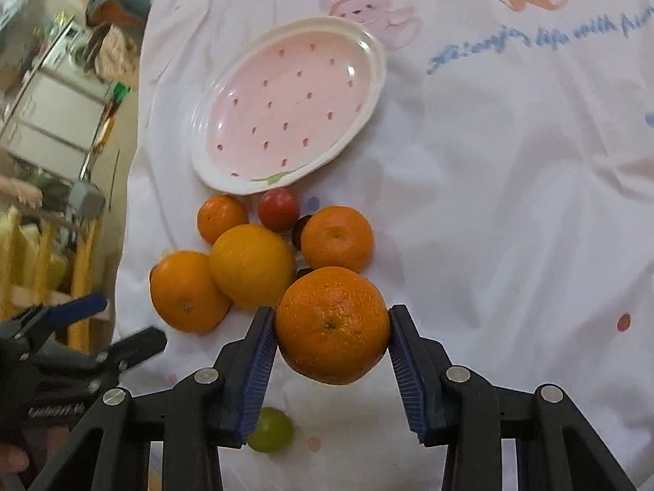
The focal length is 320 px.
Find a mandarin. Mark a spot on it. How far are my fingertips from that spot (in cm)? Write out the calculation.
Where the fingertips would meet: at (335, 322), depth ≈ 12.9 cm
Mandarin: at (332, 325), depth ≈ 9.6 cm
Forward = object depth - fingertip depth = 9.6 - 12.9 = -3.3 cm
Right of the fingertips ≈ -0.1 cm
Down from the fingertips ≈ -0.8 cm
Total distance = √(forward² + right² + down²) = √((-3.3)² + (-0.1)² + (-0.8)²) = 3.4 cm
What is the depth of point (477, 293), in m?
0.156
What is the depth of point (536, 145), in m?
0.164
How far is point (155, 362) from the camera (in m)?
0.234
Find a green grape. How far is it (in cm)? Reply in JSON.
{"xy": [270, 429], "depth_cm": 17.2}
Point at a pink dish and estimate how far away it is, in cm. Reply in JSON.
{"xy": [288, 110], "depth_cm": 28.6}
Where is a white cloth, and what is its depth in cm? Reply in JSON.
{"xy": [529, 199], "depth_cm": 15.9}
